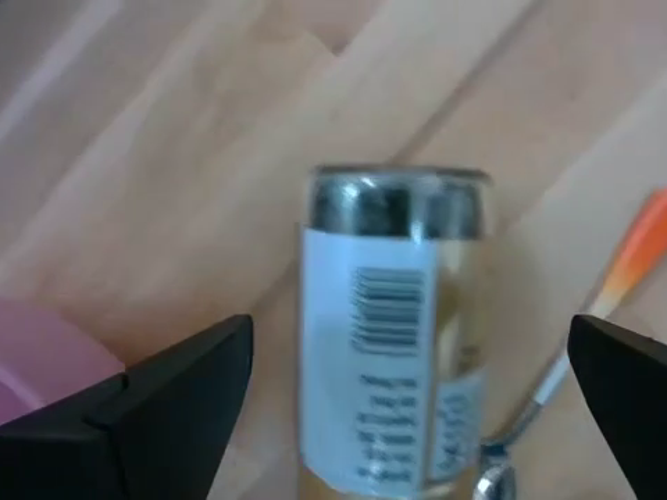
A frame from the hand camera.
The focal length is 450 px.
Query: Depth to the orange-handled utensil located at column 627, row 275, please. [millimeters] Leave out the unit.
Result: 158
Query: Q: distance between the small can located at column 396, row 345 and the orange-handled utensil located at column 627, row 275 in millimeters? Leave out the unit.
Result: 106
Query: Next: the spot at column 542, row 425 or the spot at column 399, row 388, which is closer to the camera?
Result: spot at column 399, row 388
